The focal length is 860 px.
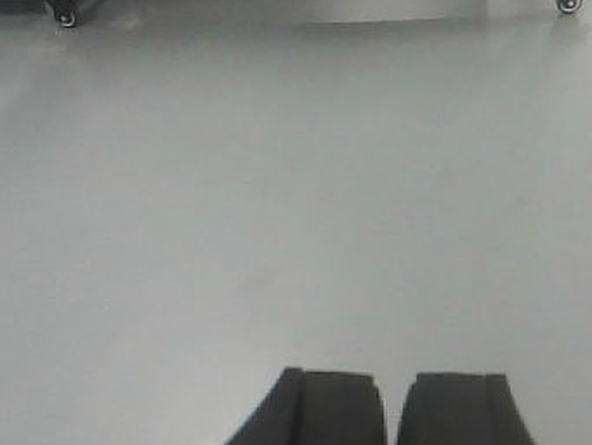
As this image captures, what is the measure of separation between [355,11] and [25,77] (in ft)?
2.997

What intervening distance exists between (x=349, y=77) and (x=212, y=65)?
386mm

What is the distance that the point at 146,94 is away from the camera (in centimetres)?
220.0

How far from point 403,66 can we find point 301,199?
60.0 cm

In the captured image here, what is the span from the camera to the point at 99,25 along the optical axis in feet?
8.530

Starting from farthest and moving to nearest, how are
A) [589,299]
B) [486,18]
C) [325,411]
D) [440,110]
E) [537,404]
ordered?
[486,18] > [440,110] > [589,299] > [537,404] > [325,411]

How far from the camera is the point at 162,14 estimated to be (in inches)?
102.88

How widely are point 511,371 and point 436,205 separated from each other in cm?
45.2

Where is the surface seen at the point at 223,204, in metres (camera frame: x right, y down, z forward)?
(-0.146, -0.036, 1.749)

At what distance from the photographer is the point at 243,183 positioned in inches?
70.93

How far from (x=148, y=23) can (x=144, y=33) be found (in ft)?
0.241

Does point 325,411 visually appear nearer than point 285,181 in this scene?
Yes

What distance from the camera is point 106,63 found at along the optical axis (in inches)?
93.71

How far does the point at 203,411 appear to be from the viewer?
4.269 feet

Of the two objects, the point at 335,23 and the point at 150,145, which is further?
the point at 335,23

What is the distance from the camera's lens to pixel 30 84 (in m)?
2.317

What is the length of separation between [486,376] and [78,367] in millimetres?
1368

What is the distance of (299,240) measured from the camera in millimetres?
1614

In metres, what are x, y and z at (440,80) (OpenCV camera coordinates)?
(0.348, -0.343, 2.071)

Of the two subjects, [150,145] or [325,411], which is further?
[150,145]

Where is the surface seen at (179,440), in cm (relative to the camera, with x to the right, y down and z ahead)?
(-16.7, 31.5, 126.3)

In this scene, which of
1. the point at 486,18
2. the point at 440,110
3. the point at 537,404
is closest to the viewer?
the point at 537,404

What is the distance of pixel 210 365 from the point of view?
1376 millimetres
